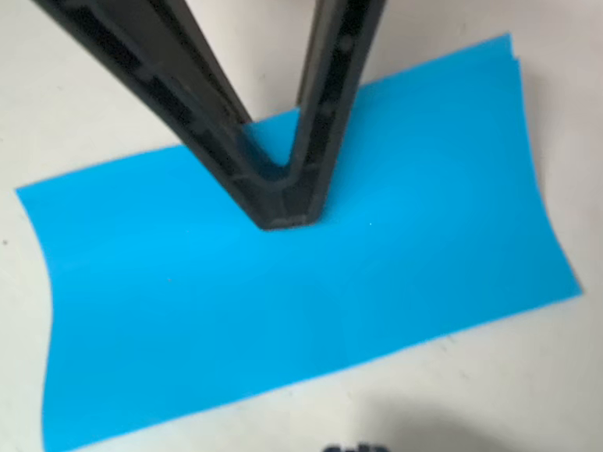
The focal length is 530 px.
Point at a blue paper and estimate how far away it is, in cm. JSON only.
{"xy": [207, 310], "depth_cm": 12.4}
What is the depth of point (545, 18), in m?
0.153
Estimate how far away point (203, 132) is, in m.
0.105
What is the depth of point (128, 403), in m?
0.116
